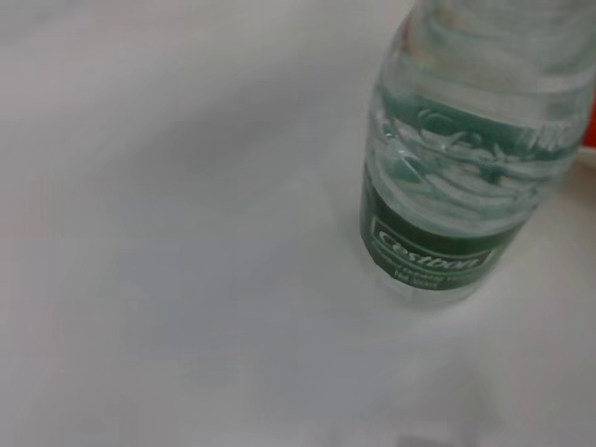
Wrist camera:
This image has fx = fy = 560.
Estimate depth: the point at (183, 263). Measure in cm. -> 25.8
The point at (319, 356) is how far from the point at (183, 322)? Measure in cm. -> 6.1
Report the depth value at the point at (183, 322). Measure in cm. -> 24.7
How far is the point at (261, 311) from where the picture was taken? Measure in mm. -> 247
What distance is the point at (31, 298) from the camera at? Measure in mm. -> 254
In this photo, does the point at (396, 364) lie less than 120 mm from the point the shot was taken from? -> no
